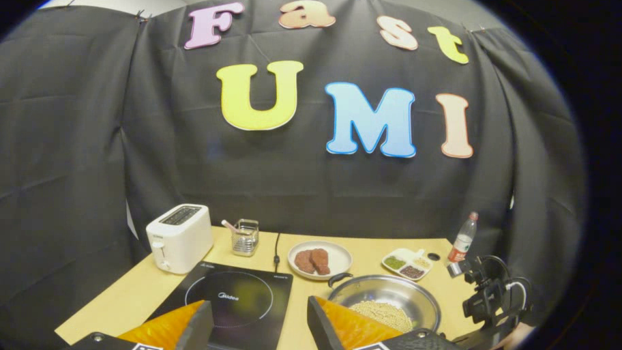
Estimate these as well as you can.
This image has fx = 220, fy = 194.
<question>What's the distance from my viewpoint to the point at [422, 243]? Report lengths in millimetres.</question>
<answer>About 841 millimetres.</answer>
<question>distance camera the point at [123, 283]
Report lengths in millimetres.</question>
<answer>About 394 millimetres.</answer>
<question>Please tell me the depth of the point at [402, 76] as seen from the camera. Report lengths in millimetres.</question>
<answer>About 812 millimetres.</answer>
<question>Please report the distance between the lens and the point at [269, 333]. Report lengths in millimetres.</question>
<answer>About 323 millimetres.</answer>
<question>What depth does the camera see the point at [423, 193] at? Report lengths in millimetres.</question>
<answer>About 903 millimetres.</answer>
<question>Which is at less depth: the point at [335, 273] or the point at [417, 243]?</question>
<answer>The point at [335, 273].</answer>
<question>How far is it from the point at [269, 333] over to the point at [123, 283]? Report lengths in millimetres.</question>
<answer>About 493 millimetres.</answer>
